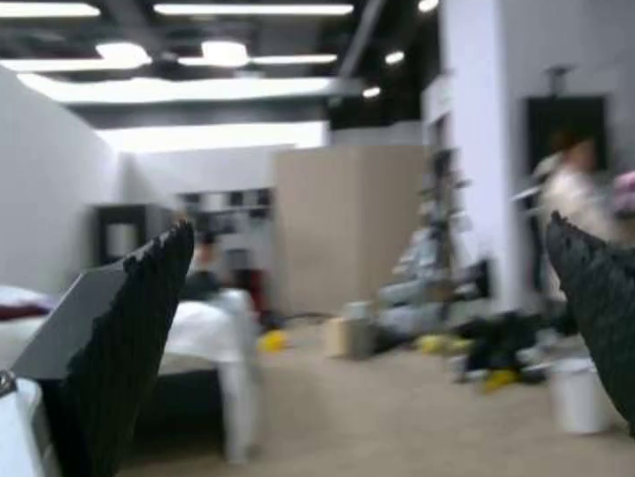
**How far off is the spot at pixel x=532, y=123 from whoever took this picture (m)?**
4.00

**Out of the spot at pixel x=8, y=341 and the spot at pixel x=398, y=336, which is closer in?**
spot at pixel x=8, y=341

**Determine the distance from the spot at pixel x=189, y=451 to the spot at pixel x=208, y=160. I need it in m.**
4.93

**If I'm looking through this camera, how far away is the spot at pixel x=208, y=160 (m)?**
6.72

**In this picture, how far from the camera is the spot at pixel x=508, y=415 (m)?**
2.26

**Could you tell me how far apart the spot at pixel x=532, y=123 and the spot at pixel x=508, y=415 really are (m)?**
2.52

